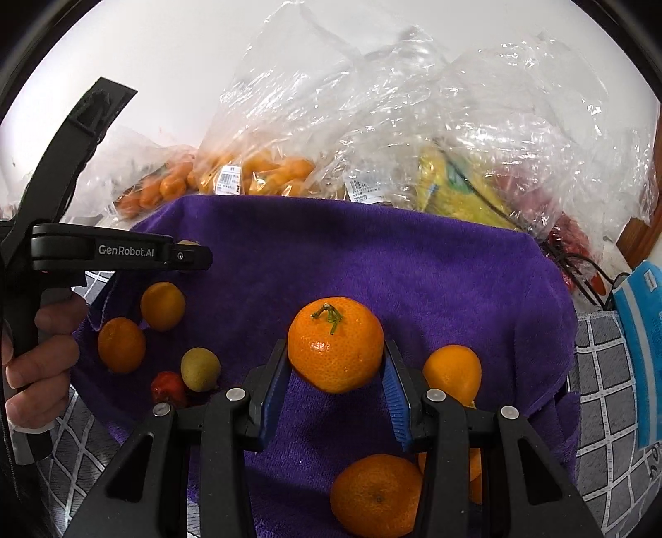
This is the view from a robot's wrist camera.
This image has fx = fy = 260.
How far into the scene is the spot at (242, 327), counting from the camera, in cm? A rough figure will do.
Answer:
16 cm.
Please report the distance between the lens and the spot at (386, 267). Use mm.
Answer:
It's 183 mm away.
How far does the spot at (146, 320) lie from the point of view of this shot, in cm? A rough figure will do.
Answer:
Close to 14 cm.
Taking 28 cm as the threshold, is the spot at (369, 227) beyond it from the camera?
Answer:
No.
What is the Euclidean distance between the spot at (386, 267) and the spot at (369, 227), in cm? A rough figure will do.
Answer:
My estimate is 3 cm.
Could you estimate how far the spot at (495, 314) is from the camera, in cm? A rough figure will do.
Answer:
Estimated at 15 cm.
